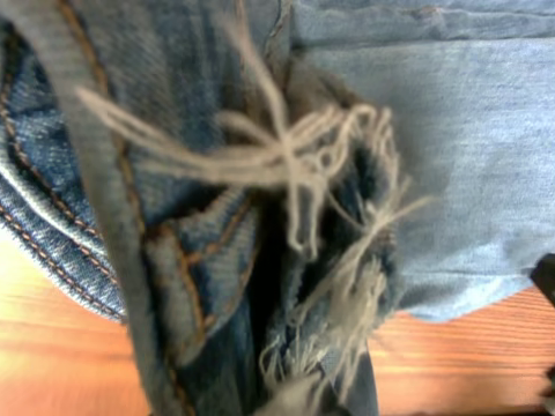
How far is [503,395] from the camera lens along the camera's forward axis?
512mm

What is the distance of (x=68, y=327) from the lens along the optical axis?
24.4 cm

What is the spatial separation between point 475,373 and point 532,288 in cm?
14.2

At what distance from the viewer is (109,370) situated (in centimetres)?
27.9

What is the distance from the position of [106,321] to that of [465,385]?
1.398 ft

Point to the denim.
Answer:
[464, 139]

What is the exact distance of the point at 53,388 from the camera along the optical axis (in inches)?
10.79

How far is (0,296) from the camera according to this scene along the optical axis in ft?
0.712

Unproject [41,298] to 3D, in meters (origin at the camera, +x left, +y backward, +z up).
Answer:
(0.149, -0.226, -0.057)

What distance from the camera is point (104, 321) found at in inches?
9.91

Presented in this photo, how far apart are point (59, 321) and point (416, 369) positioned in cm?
35.2

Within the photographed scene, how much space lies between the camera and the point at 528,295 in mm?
382

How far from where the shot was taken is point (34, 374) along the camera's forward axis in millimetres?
261

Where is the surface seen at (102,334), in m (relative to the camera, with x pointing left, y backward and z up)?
(0.124, -0.257, -0.090)
